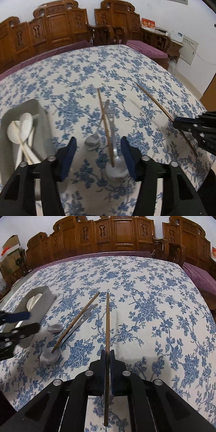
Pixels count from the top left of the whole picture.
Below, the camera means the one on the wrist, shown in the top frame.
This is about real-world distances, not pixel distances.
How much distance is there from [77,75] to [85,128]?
0.676 feet

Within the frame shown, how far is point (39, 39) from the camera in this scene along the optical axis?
0.737 m

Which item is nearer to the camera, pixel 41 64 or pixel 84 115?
pixel 84 115

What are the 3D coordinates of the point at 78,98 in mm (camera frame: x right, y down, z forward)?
(-79, -26, 266)

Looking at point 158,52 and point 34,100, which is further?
point 158,52

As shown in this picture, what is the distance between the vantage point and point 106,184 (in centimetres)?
14.2

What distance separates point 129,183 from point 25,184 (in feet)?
0.554

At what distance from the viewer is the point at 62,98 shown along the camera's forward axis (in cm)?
26.2

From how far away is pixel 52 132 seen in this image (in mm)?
196

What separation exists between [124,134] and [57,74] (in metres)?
0.327

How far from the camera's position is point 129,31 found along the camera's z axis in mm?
1123

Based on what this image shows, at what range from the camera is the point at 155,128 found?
0.222m

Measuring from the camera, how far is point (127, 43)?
953 millimetres

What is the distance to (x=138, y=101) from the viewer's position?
27.3 centimetres

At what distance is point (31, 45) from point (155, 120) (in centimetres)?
129.1

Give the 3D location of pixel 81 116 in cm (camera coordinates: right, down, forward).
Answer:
(-6.1, 2.0, 23.0)

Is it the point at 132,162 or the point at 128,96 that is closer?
the point at 132,162
